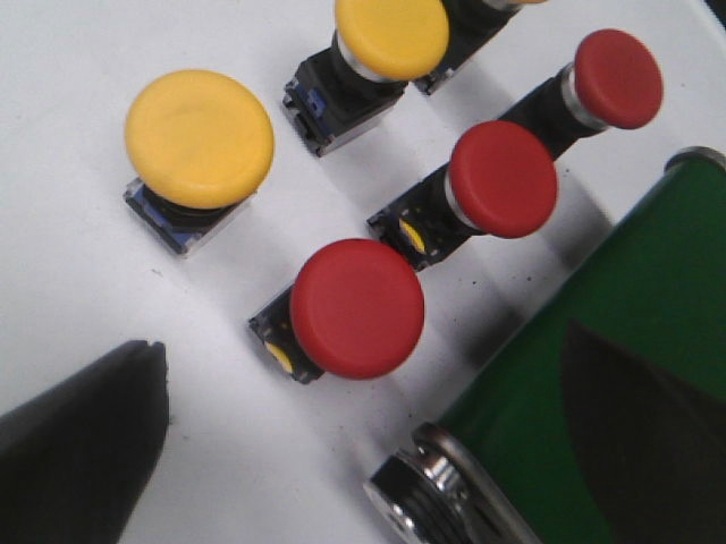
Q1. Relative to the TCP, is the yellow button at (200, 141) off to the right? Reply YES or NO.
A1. NO

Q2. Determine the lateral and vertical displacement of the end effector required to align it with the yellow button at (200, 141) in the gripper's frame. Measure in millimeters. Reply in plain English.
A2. To center the yellow button at (200, 141) on the tool axis, the gripper moves 42 millimeters to the left and 47 millimeters up.

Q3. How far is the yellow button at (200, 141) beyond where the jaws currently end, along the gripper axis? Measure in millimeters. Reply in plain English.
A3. To be level with the yellow button at (200, 141), the gripper must still advance 51 millimeters.

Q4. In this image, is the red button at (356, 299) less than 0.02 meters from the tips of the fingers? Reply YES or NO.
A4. NO

